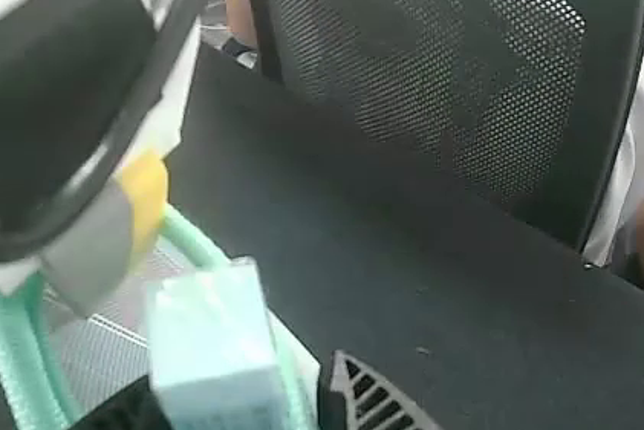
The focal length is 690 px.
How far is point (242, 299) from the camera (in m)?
0.119
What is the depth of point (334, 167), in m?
0.444
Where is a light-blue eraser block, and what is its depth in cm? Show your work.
Position in the image: (216, 384)
Edge pixels: (160, 401), (280, 377)
Size in pixels = sqrt((280 - 160)^2 + (401 - 377)^2) = 122 px
Actual size ≈ 2.0 cm
Depth = focal length * actual size / size in pixels = 690 * 2.0 / 122 = 11.3 cm
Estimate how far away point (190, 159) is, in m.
0.434
